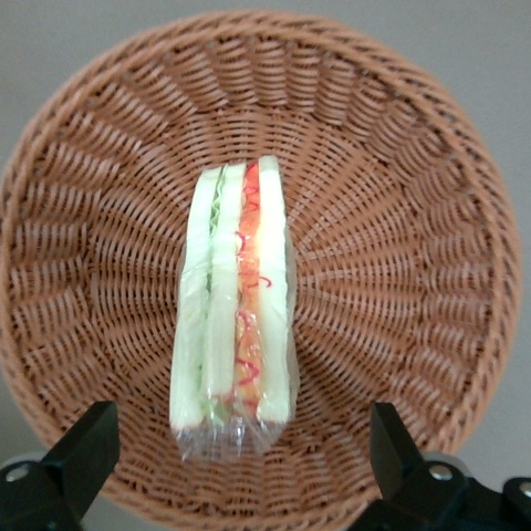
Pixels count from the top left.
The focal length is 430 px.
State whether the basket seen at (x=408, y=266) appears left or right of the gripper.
right

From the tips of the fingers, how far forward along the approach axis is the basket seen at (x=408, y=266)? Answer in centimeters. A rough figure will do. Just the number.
12

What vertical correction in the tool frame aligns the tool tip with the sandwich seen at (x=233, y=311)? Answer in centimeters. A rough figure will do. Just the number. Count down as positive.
-3

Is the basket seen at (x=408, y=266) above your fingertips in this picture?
yes

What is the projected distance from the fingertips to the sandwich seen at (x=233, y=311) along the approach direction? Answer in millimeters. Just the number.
20

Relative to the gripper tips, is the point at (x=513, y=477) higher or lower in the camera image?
lower

